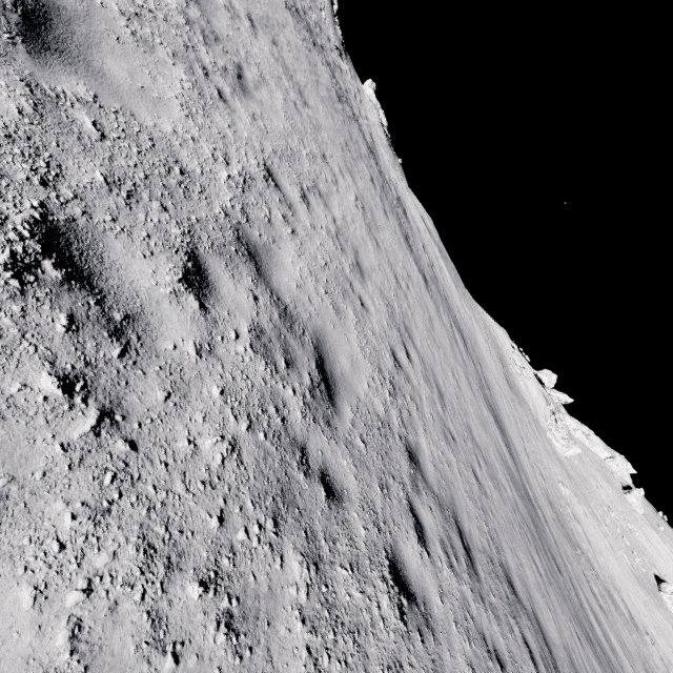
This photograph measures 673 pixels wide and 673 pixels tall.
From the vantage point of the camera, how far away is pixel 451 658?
12.0 feet

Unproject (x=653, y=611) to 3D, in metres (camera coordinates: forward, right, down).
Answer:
(34.38, 32.39, 28.09)

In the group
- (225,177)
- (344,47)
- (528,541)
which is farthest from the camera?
(344,47)

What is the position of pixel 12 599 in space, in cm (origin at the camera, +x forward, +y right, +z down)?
(126, -122, 99)

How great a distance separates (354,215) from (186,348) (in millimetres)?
7746

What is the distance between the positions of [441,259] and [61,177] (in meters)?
32.0

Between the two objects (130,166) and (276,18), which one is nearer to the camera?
(130,166)

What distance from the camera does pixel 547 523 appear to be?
725 inches

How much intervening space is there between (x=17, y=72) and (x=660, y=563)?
71505mm

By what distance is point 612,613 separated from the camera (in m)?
26.0

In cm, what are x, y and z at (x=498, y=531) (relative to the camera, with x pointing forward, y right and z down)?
(802, 387, 465)

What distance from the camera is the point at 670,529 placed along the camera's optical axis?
5844 cm

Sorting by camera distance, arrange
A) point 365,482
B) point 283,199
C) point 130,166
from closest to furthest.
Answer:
point 130,166 < point 365,482 < point 283,199

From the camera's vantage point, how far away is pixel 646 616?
32094 mm

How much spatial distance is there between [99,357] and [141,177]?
74.8 inches

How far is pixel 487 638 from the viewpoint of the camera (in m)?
4.69

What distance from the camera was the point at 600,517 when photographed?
134ft

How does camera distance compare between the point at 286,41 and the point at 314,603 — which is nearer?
the point at 314,603

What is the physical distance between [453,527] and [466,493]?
168 centimetres

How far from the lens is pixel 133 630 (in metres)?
1.52

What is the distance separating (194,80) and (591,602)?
31.4 m

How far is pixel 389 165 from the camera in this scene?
26297mm

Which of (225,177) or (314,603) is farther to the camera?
(225,177)
